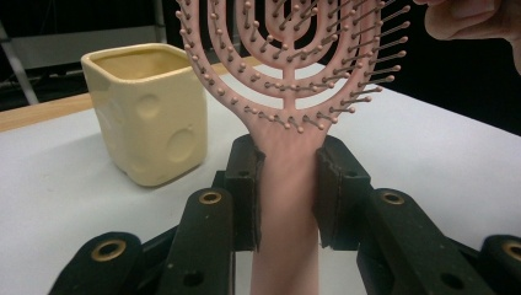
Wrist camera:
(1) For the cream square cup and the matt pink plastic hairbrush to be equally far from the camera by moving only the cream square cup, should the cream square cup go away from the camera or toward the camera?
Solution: toward the camera
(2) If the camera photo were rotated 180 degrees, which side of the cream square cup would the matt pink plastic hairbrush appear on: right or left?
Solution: left
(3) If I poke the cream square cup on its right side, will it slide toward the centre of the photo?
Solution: no
